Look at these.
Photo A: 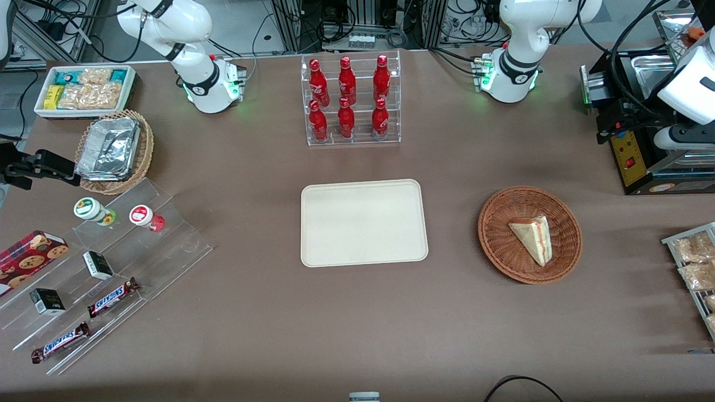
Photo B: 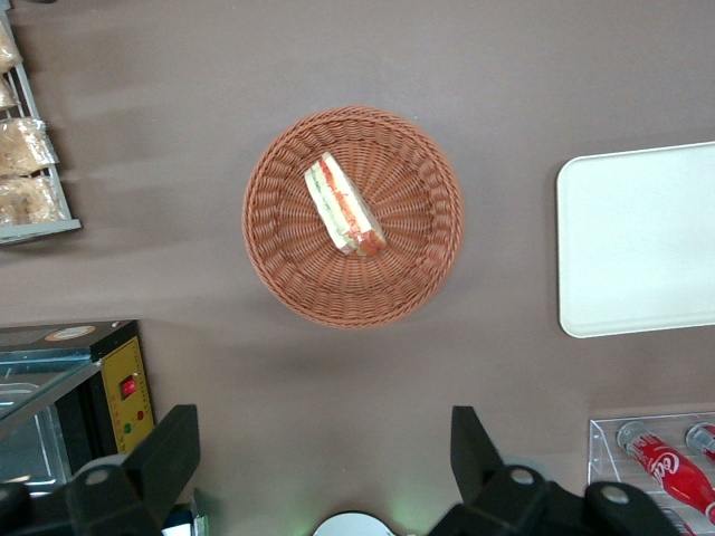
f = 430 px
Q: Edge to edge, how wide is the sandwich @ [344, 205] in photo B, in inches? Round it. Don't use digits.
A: Two inches
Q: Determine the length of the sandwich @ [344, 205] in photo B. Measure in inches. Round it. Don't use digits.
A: Six inches
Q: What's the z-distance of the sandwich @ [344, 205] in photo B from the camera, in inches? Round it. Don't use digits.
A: Twenty inches
